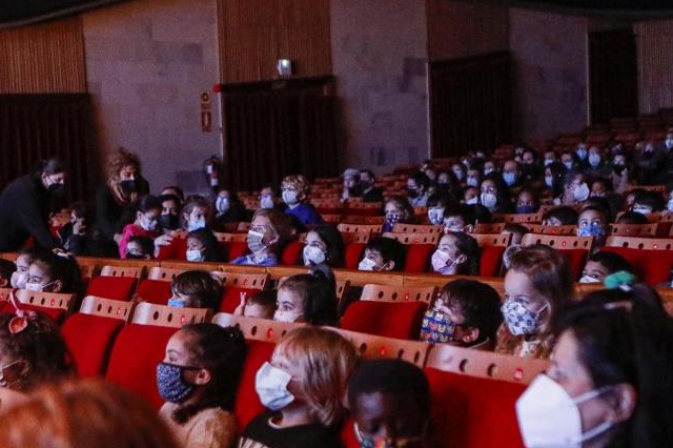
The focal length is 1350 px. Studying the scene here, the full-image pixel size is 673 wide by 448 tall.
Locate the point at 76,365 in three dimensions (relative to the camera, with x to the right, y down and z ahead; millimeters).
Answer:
(-769, 417, 3958)

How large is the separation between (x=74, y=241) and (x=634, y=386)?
22.9 ft

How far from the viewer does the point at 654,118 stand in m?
21.1

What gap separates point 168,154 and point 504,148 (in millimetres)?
4480

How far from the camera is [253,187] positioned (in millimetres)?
17527

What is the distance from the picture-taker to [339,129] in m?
18.6

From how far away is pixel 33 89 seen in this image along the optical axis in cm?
1534

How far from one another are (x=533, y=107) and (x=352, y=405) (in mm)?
20308

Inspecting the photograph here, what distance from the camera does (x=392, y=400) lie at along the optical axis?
2.37m

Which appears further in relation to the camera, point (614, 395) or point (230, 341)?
point (230, 341)

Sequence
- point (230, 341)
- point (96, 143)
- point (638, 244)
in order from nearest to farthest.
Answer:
point (230, 341), point (638, 244), point (96, 143)

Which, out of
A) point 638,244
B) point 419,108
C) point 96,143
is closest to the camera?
point 638,244

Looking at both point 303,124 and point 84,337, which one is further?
point 303,124

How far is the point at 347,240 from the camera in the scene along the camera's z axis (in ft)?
25.5

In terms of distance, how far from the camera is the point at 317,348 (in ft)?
8.92

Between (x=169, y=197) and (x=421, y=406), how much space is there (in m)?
7.50

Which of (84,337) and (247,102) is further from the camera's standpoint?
(247,102)

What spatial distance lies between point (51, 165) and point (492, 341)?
4.76 meters

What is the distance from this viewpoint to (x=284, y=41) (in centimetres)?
1773

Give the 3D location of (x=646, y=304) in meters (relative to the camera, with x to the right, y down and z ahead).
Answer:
(0.43, 0.11, 1.87)

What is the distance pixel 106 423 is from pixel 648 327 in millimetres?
813

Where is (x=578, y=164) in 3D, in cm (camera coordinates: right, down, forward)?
(257, -62, 1445)

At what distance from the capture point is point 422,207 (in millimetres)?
10168
